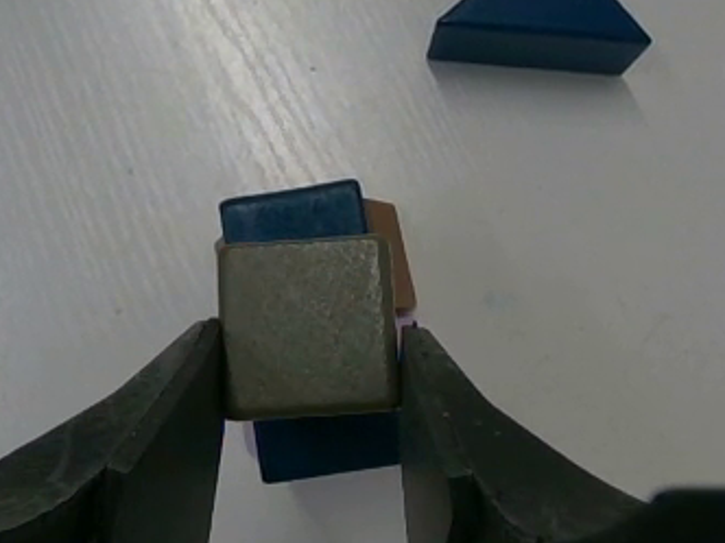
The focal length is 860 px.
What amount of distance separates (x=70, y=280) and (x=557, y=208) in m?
0.141

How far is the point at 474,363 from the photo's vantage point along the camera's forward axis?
243 mm

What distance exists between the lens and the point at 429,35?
0.249 m

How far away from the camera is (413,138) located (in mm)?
247

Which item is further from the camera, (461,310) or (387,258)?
(461,310)

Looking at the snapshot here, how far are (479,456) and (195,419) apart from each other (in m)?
0.046

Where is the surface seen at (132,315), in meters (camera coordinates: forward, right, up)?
(0.243, -0.066, -0.012)

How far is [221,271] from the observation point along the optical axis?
14.1 centimetres

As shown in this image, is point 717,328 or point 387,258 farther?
point 717,328

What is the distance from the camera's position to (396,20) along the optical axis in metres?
0.250

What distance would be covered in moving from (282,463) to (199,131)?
0.369 ft

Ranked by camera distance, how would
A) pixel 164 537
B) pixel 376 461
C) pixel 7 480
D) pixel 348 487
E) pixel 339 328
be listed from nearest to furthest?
1. pixel 7 480
2. pixel 164 537
3. pixel 339 328
4. pixel 376 461
5. pixel 348 487

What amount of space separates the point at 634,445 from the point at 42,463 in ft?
0.629

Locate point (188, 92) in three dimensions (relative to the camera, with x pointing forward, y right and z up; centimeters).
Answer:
(24.8, -5.1, 5.2)

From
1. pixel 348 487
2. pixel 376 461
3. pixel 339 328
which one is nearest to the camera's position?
pixel 339 328

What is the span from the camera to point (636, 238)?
246mm

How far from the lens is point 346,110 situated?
24.8 centimetres

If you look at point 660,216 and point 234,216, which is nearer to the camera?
point 234,216

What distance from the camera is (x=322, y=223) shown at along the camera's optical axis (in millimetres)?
175

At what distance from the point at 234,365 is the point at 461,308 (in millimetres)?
116

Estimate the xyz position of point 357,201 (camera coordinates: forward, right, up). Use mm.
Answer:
(177, -1, 15)

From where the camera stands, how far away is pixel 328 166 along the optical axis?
0.808 feet

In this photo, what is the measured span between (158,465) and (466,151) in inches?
6.66
